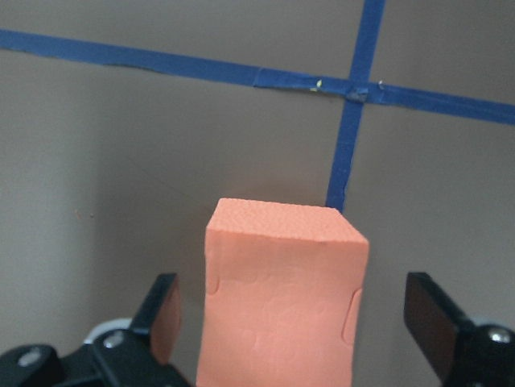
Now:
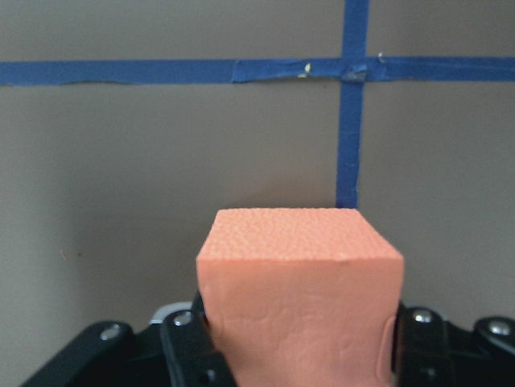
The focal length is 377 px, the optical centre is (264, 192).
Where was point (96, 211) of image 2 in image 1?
[116, 180]
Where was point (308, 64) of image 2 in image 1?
[320, 81]
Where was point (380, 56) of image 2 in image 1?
[380, 83]
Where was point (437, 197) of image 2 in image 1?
[412, 209]
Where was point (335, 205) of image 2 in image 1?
[322, 203]
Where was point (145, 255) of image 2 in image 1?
[152, 226]
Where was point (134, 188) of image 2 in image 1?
[153, 164]
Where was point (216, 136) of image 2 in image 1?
[232, 130]
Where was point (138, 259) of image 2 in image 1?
[145, 228]
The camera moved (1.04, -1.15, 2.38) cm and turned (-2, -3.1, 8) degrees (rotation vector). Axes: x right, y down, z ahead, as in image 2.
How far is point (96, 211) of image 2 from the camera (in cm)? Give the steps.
Same point in image 1: (116, 180)
Lens distortion: small
Without the rotation = (116, 180) rotated by (2, 3.1, -8) degrees = (138, 186)
Shift in x = 138 − 96 = 42 px
Pixels from centre = 138 − 264 = -126 px
Depth = (focal length × move right − pixels from centre × move ahead) / shift = (377 × 1.04 − (-126) × 2.38) / 42 = (392.08 − (-299.88)) / 42 = 691.96 / 42 = 16.5 cm
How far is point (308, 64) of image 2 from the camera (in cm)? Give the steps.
Same point in image 1: (320, 81)
Lens distortion: small
Without the rotation = (320, 81) rotated by (2, 3.1, -8) degrees = (324, 57)
Shift in x = 324 − 308 = 16 px
Pixels from centre = 324 − 264 = 60 px
Depth = (focal length × move right − pixels from centre × move ahead) / shift = (377 × 1.04 − 60 × 2.38) / 16 = (392.08 − 142.8) / 16 = 249.28 / 16 = 15.6 cm
